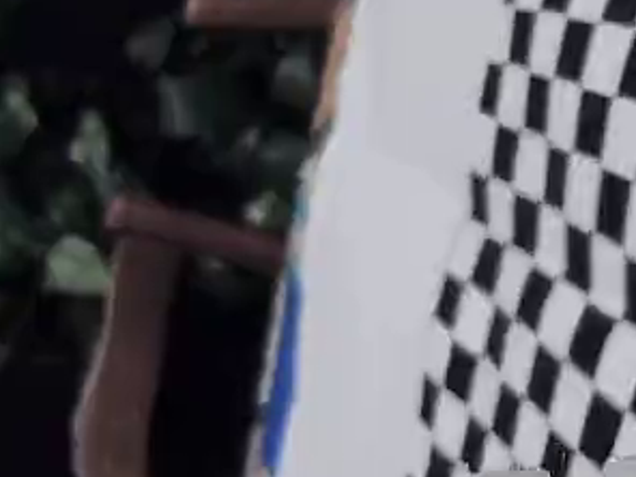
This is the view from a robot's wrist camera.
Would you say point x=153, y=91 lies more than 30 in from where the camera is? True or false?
true
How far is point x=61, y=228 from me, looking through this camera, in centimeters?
105.7 cm
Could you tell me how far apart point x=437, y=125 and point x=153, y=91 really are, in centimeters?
67.1 cm
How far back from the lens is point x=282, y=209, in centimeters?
112.7 cm
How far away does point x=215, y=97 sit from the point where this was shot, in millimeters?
1117 mm
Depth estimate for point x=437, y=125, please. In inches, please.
18.4 in
